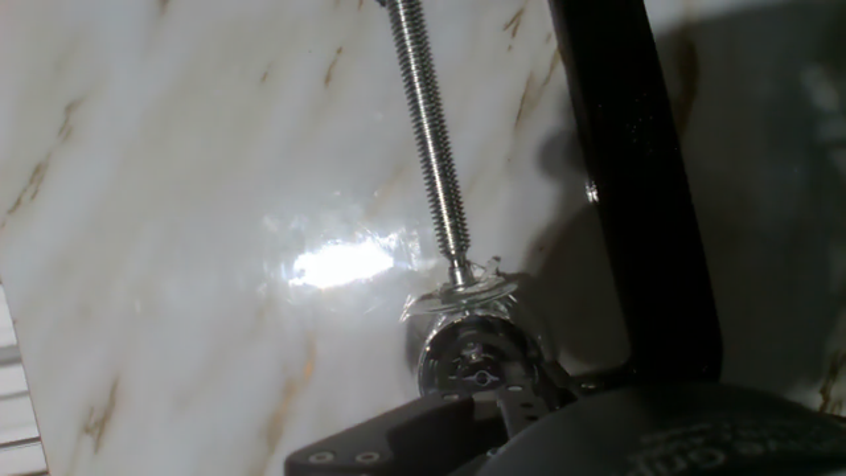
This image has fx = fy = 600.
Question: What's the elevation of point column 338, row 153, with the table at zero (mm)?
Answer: ~0 mm.

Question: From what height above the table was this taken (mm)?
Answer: ~326 mm.

